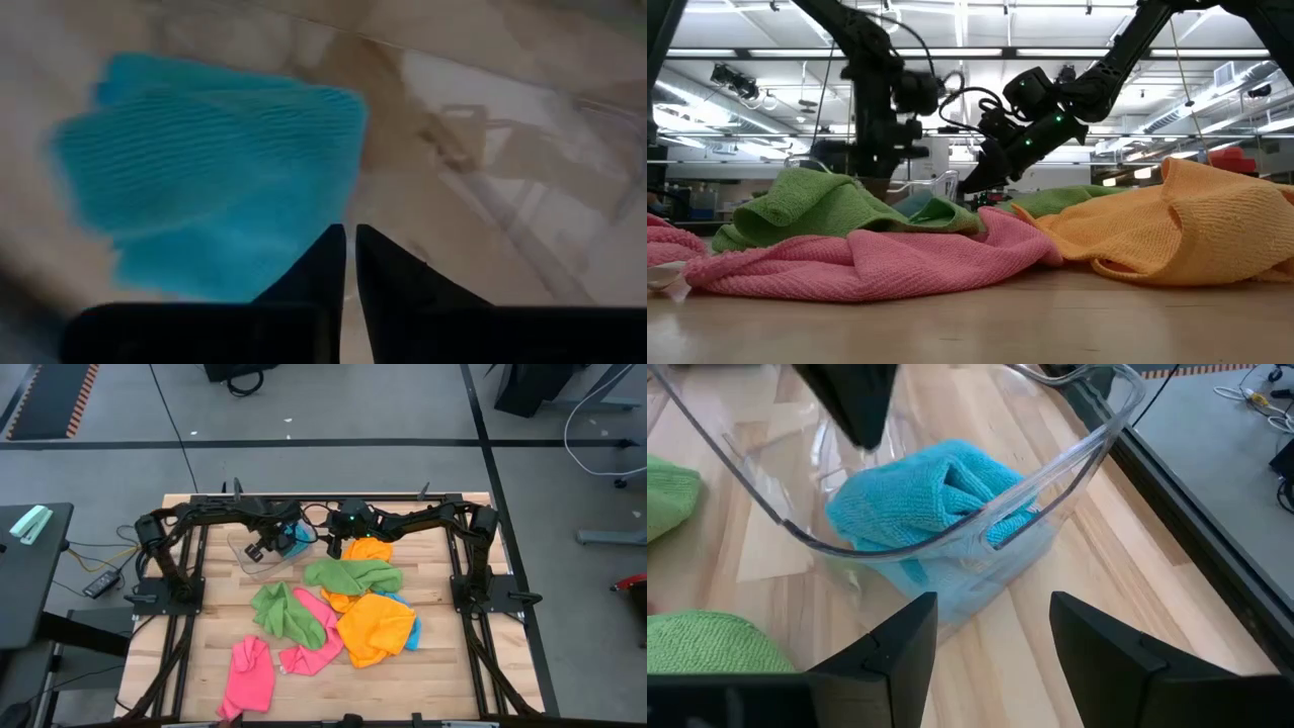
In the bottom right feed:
The TCP reaches the folded blue towel at <935, 501> after a tool-frame translation of 2.6 cm left, 2.3 cm up and 5.1 cm forward.
